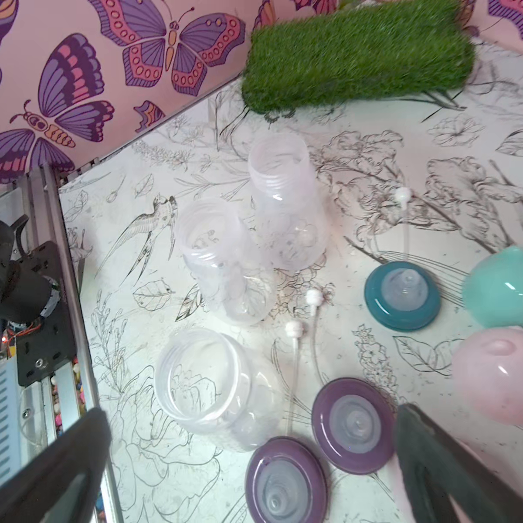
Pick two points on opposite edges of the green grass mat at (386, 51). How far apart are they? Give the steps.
True size ≈ 33.7 cm
Endpoints: (246, 67), (470, 42)
Size in pixels = √((470 - 246)² + (67 - 42)²) = 225 px
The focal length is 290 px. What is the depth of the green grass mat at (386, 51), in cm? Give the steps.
Distance from the camera = focal length · true size / size in pixels = 290 · 33.7 / 225 = 43.4 cm
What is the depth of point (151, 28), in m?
0.53
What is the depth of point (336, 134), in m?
0.44
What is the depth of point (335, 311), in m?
0.31
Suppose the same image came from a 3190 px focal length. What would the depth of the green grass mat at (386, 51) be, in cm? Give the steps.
Distance from the camera = focal length · true size / size in pixels = 3190 · 33.7 / 225 = 477.8 cm
